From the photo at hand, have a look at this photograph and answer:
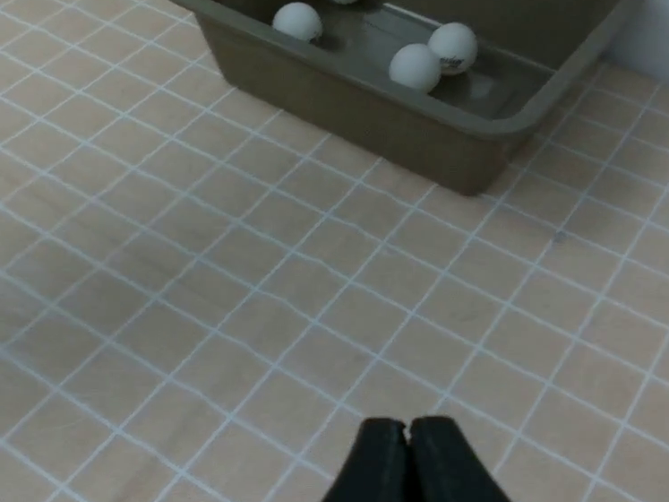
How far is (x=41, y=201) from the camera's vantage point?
0.578m

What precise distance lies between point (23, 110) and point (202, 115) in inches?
5.35

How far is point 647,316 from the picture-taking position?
0.507m

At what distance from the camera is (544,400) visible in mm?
468

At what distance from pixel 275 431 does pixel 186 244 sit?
15.6 centimetres

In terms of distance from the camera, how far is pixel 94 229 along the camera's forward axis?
56.0 centimetres

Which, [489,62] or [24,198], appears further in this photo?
[489,62]

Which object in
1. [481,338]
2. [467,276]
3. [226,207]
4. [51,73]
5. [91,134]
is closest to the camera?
[481,338]

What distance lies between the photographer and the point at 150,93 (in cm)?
65.7

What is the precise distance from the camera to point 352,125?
0.593 meters

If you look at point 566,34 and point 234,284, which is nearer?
point 234,284

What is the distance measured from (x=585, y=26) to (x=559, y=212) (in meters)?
0.167

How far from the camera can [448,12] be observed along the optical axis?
0.703m

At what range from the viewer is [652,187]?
582 millimetres

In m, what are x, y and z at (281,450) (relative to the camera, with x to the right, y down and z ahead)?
(-0.029, 0.110, 0.450)

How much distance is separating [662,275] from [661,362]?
0.231 feet

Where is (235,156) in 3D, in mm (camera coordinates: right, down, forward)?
(-73, -70, 608)

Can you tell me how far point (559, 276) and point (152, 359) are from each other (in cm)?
26.4

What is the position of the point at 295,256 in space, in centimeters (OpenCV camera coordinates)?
(-2.6, 0.4, 54.3)

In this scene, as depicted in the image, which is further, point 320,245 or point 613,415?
point 320,245

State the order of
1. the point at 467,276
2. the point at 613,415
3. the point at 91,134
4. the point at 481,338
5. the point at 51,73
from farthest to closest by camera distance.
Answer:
the point at 51,73 > the point at 91,134 > the point at 467,276 > the point at 481,338 > the point at 613,415

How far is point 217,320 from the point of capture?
0.509 metres

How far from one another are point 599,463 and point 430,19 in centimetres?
42.7
